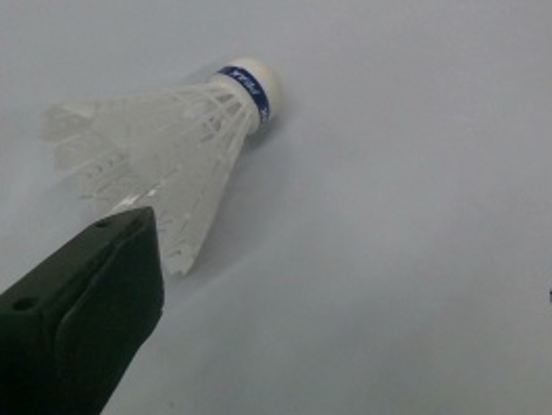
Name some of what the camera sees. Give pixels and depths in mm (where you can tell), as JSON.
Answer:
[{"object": "white feathered shuttlecock", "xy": [167, 142]}, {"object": "tabletop", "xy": [453, 107], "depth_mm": 200}]

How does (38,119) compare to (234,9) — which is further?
(234,9)

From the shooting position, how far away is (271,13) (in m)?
0.20

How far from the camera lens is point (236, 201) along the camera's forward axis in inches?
7.02

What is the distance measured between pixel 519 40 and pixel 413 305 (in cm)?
14.4

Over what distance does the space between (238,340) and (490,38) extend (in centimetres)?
18.3

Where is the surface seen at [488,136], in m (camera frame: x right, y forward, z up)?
(0.097, 0.198, 0.032)

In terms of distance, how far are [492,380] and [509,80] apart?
13.7 cm

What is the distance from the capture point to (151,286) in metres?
0.09

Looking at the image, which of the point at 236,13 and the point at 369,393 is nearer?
the point at 369,393

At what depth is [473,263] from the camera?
18.2 cm

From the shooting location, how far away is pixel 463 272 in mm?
181

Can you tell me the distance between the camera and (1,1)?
0.19 metres

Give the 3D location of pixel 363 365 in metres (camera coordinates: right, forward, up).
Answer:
(0.033, 0.168, -0.059)

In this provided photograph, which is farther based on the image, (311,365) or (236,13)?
(236,13)

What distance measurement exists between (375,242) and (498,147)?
76 millimetres

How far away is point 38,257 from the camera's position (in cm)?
16.5

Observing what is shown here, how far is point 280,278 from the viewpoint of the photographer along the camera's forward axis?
0.566 ft
